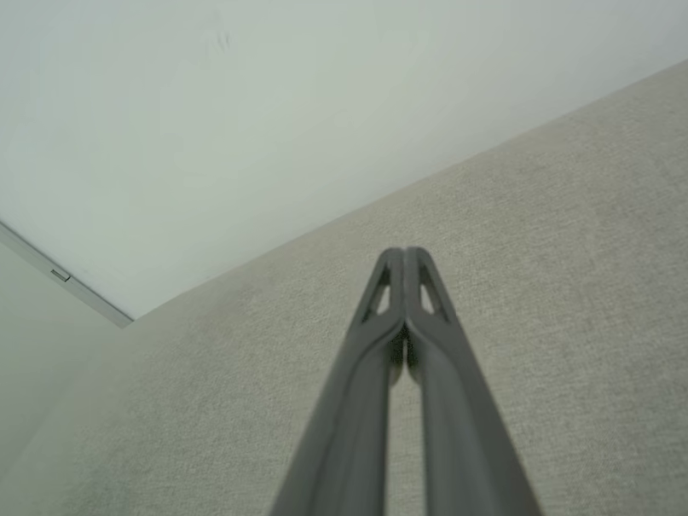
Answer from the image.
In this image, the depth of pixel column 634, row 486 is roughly 15.9 cm.
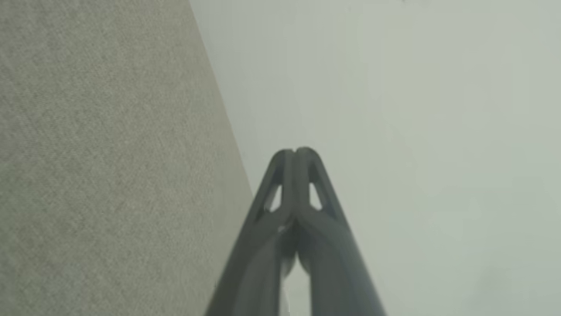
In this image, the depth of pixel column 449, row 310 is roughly 104.5 cm.
